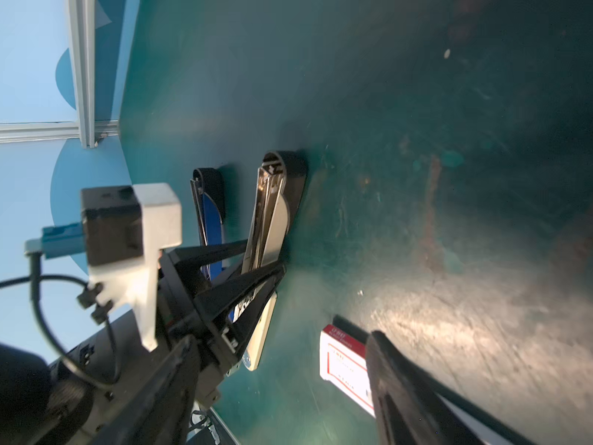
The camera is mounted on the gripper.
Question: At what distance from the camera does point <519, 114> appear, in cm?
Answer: 9.6 centimetres

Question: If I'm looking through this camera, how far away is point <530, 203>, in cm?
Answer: 10.2 centimetres

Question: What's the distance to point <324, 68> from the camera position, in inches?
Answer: 5.8 inches

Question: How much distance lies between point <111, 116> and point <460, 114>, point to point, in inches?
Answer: 32.9 inches

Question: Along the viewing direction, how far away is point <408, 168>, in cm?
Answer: 13.0 centimetres

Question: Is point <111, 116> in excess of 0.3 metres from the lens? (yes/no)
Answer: yes

